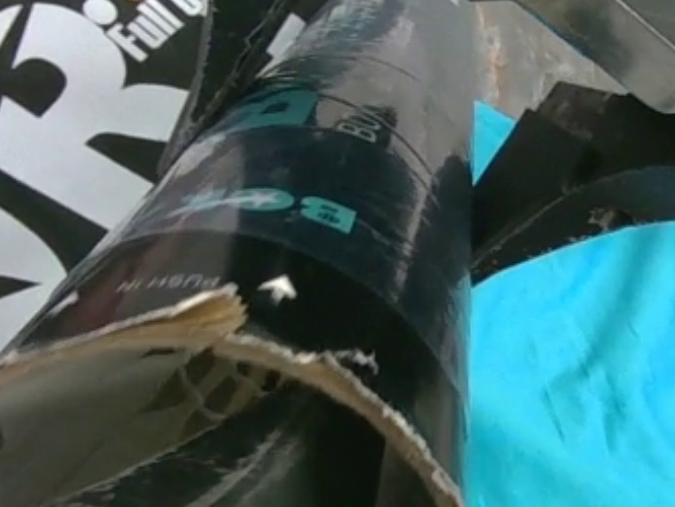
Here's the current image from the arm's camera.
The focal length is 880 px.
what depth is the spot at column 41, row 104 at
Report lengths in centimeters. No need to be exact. 39
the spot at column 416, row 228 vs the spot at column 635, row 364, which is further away spot at column 635, row 364
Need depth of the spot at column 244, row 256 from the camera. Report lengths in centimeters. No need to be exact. 11
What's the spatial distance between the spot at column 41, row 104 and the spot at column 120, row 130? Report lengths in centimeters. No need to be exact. 3
